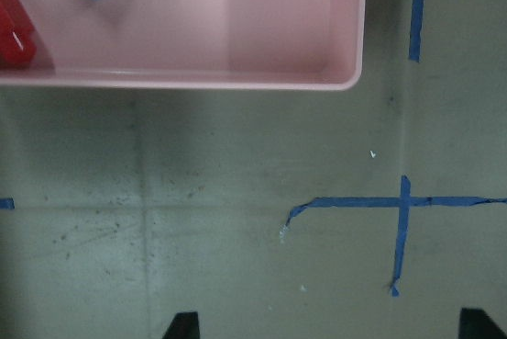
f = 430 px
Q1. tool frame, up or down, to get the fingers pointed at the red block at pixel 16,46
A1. up

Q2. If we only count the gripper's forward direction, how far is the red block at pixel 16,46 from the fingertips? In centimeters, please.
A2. 20.4

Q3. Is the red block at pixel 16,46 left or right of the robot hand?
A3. left

